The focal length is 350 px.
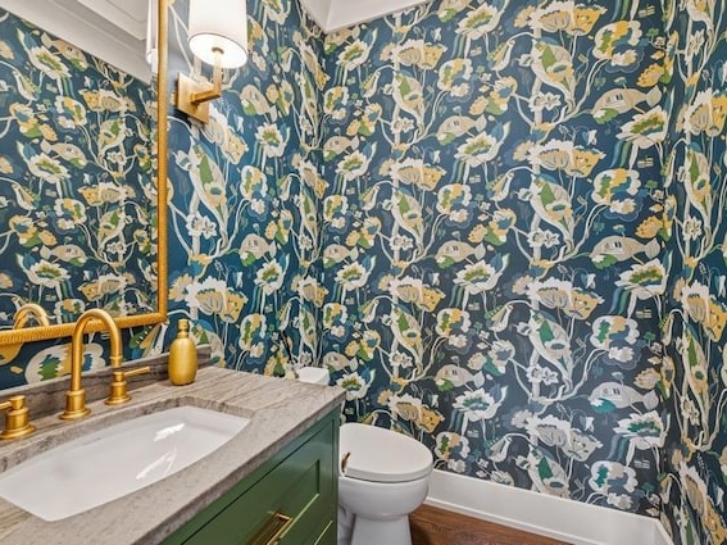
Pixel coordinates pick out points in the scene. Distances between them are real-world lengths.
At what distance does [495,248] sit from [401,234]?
455 millimetres

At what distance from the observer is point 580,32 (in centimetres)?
150

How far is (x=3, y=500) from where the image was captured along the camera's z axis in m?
0.51

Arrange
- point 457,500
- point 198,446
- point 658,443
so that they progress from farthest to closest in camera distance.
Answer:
point 457,500
point 658,443
point 198,446

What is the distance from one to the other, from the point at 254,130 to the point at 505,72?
3.81 feet

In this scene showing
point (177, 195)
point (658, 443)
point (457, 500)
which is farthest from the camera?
point (457, 500)

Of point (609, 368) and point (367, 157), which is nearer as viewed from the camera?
point (609, 368)

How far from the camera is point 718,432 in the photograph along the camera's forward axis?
1003 millimetres

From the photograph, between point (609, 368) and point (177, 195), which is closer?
point (177, 195)

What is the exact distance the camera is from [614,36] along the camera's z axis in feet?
4.79

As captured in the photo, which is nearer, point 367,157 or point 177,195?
point 177,195

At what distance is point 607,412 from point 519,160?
1138 mm

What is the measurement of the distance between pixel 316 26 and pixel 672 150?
176cm

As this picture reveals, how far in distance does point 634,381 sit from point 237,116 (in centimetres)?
193

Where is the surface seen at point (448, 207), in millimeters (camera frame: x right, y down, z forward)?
(411, -318, 1704)

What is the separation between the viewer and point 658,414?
1.40 m

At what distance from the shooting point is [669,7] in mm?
1364

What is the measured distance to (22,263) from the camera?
78cm

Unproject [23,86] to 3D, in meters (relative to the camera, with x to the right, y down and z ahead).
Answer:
(-0.75, -0.41, 0.77)

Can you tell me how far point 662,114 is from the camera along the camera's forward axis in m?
1.40

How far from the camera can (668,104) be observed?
4.49 ft

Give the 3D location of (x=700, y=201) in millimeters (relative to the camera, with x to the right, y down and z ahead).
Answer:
(1070, -224, 1117)

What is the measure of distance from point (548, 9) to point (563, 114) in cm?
47
